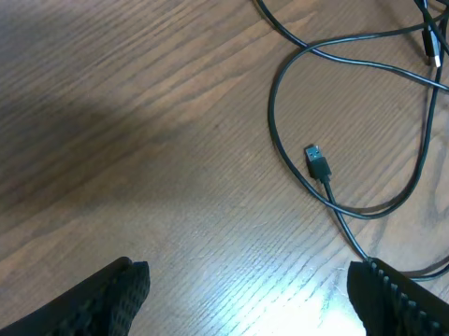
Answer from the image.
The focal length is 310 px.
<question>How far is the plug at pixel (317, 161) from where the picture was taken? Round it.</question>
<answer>Measured from the camera, the plug at pixel (317, 161) is 27 centimetres away.</answer>
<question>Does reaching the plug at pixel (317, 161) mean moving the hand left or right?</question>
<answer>In the photo, the plug at pixel (317, 161) is found to the right of the gripper.</answer>
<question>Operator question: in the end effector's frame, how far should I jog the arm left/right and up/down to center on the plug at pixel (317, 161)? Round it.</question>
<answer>To center the plug at pixel (317, 161) on the tool axis, the gripper moves 6 centimetres right and 4 centimetres down.</answer>
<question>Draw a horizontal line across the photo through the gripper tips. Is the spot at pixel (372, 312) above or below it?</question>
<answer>The spot at pixel (372, 312) appears below the gripper tips in the photo.</answer>
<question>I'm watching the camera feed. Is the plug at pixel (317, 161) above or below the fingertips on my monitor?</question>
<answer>The plug at pixel (317, 161) appears above the fingertips in the image.</answer>
